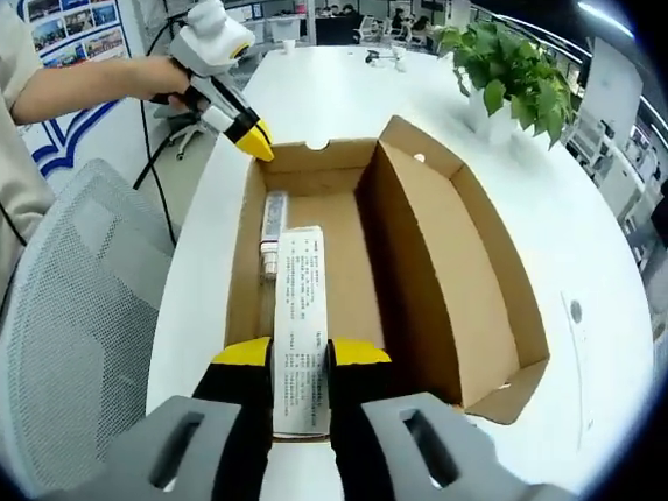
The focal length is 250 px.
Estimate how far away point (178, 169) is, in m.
1.78
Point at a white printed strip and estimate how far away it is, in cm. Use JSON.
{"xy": [301, 317], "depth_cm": 12.0}
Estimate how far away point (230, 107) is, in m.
0.23
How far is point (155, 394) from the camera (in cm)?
18.8
